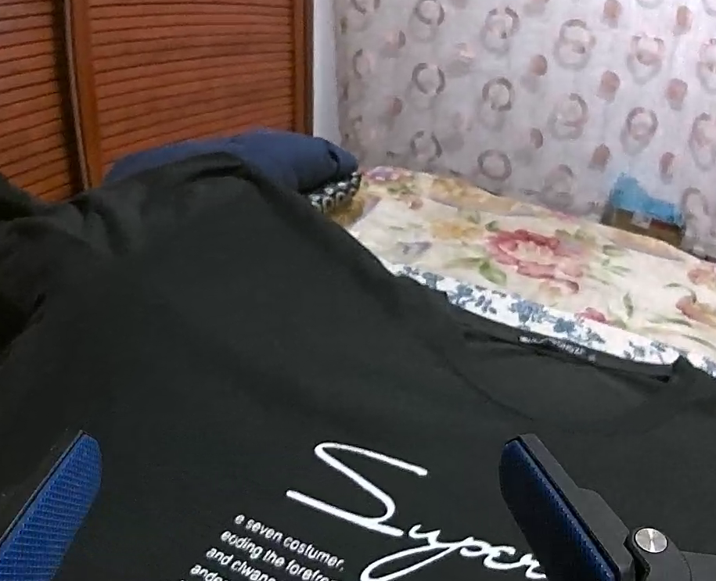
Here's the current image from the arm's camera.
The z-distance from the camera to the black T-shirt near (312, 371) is 281 millimeters.
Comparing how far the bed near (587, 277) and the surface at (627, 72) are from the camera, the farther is the surface at (627, 72).
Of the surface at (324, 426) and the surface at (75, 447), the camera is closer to the surface at (75, 447).
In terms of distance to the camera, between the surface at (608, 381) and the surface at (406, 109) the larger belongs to the surface at (406, 109).
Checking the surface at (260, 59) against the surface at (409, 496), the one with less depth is the surface at (409, 496).
